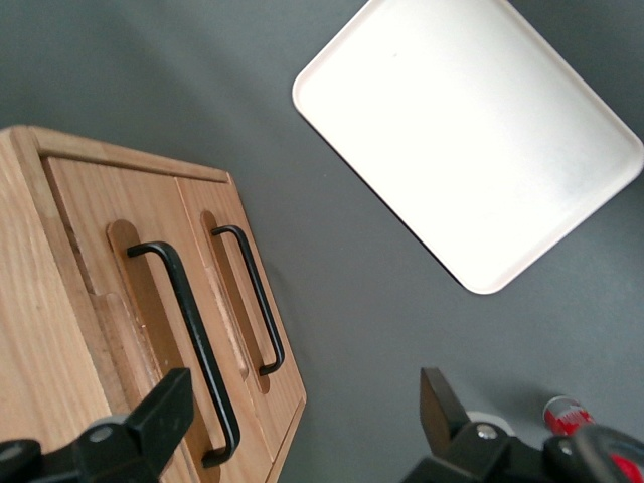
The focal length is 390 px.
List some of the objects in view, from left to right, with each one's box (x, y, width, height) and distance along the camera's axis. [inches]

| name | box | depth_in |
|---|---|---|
| wooden cabinet | [0, 127, 306, 356] | 8.8 |
| white rectangular tray | [293, 0, 351, 294] | 19.4 |
| red soda can | [543, 395, 52, 41] | 19.3 |

